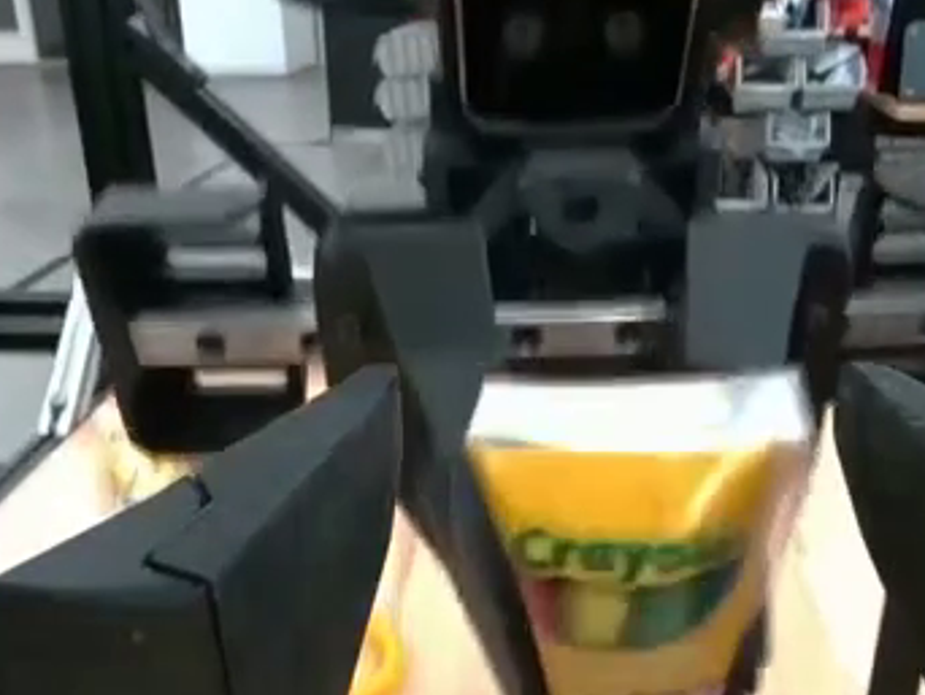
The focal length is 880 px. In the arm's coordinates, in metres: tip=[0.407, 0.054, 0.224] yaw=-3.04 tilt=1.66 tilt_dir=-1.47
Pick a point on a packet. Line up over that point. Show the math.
Packet: at (639, 474)
Going straight down, the gripper lands at: (614, 399)
Gap right in the picture ≈ 0.001 m
Gap up in the picture ≈ -0.016 m
Picture right, in the arm's axes = (cos(yaw), sin(yaw)) = (cos(-3.04), sin(-3.04)) = (-0.995, -0.101)
Picture up, in the arm's axes = (-sin(yaw), cos(yaw)) = (0.101, -0.995)
Move = gap right · picture right + gap up · picture up = 0.001 · (-0.995, -0.101) + (-0.016) · (0.101, -0.995) = (-0.003, 0.016) m
New position = tip + move = (0.407, 0.054) + (-0.003, 0.016) = (0.404, 0.070) m
Length of the move = √((-0.003)² + 0.016²) = 0.016 m
Lined up already (within 0.02 m)? 0.016 < 0.02, so yes
